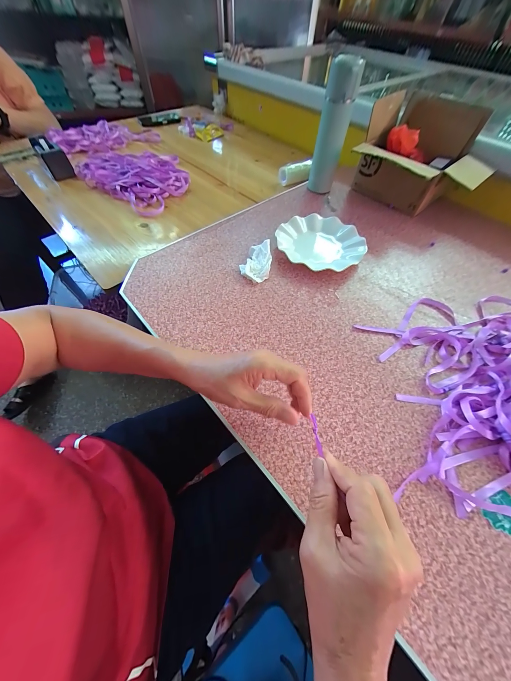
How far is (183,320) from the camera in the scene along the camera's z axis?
404 millimetres

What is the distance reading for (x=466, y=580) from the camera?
238 millimetres

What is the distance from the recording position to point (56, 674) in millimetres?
168

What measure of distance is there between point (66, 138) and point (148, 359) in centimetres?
101.9

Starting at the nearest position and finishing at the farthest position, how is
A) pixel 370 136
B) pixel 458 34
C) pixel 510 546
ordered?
pixel 510 546 < pixel 370 136 < pixel 458 34

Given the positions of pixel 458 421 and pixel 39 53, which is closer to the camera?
pixel 458 421

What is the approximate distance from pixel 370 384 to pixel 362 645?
0.865 feet

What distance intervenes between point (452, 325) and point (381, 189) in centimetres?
40.6

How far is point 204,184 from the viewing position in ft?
2.384

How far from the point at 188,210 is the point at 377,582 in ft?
2.559

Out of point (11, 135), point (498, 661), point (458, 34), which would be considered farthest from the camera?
point (458, 34)

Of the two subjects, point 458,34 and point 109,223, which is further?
point 458,34

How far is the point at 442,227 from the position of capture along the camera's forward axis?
0.553 m

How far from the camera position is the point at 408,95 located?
22.60 inches

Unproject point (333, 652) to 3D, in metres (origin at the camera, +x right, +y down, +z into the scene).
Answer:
(0.049, 0.194, 0.145)

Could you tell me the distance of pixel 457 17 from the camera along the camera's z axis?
106.9 cm

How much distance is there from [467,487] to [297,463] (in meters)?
0.207

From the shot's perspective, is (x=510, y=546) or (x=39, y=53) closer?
(x=510, y=546)

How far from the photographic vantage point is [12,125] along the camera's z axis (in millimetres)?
850

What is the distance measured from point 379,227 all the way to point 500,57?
1.521 meters

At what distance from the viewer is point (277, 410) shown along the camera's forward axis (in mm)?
239

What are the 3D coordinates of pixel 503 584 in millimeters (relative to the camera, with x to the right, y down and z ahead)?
(253, 249, 238)

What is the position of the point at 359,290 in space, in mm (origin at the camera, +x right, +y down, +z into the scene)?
(204, -98, 454)
